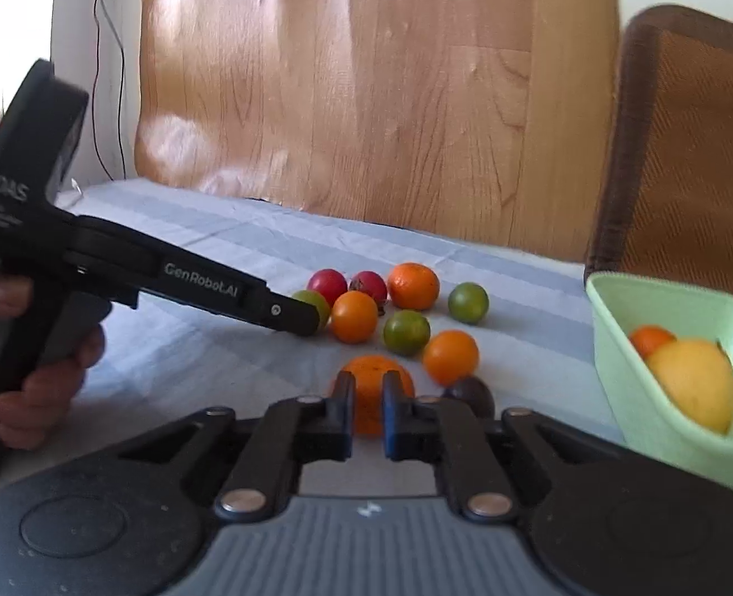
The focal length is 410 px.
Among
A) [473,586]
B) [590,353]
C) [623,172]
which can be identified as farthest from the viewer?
[623,172]

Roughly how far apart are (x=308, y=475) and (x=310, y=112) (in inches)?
18.09

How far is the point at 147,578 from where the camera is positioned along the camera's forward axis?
0.125 feet

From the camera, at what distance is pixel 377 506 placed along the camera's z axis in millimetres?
57

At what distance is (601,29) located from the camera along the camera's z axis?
0.301 meters

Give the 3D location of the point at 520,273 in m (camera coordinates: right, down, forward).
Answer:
(0.154, -0.024, 0.400)

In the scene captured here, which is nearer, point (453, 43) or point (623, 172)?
point (623, 172)

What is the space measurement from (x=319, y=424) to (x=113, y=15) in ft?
2.934

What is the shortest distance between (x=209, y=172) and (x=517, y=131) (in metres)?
0.455

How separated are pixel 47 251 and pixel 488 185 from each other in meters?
0.417

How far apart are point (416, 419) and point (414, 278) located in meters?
0.205

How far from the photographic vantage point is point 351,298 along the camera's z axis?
25.7 centimetres

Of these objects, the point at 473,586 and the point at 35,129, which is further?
the point at 35,129

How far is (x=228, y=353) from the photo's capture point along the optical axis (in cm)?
24.0

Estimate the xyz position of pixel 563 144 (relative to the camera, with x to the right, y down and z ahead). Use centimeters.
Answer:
(20.3, -15.6, 37.3)

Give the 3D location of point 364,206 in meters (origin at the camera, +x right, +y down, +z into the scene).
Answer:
(-0.002, -0.114, 0.513)

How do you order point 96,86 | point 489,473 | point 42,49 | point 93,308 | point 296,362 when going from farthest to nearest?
point 96,86 → point 42,49 → point 296,362 → point 93,308 → point 489,473

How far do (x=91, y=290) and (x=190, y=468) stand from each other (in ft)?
0.414

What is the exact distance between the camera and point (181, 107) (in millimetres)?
604

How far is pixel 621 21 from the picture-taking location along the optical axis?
287mm

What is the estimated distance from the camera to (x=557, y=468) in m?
0.063

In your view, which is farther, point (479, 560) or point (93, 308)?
point (93, 308)

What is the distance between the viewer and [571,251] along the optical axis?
1.369 ft
